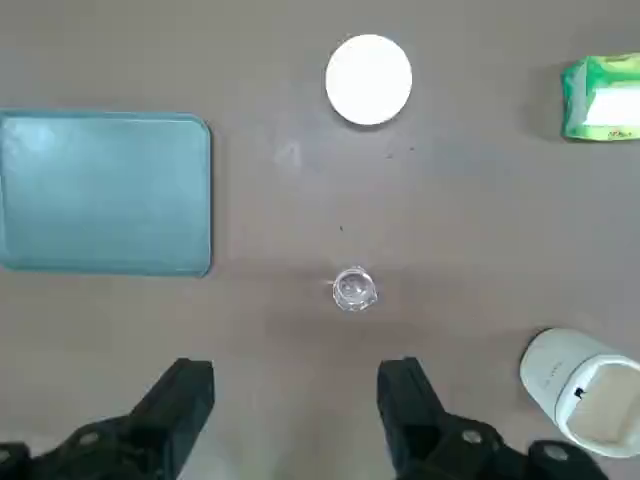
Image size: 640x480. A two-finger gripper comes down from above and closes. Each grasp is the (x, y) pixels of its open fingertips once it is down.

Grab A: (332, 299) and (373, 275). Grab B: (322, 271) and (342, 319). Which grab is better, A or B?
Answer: A

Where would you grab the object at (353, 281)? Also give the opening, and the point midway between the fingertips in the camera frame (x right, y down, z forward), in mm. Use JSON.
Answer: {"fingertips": [[328, 294], [381, 282]], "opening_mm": 85, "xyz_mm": [50, 70, 614]}

